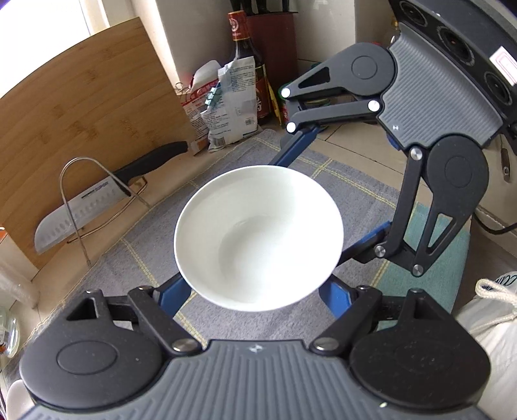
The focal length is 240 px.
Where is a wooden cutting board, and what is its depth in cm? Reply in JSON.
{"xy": [81, 120], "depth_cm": 25.9}
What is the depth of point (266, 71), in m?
0.420
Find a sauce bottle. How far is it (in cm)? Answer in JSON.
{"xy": [244, 47], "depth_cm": 36.1}
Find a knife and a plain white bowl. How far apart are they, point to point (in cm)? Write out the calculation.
Knife: pixel (97, 200), depth ≈ 30.1 cm
Plain white bowl: pixel (258, 236), depth ≈ 18.5 cm
Difference in the image plane ≈ 24.0 cm
Depth difference = 30.1 − 18.5 = 11.6 cm
Total distance = √(difference in the image plane² + depth difference²) = √(24.0² + 11.6²) = 26.7 cm
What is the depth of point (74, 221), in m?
0.285
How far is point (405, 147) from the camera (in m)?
0.116
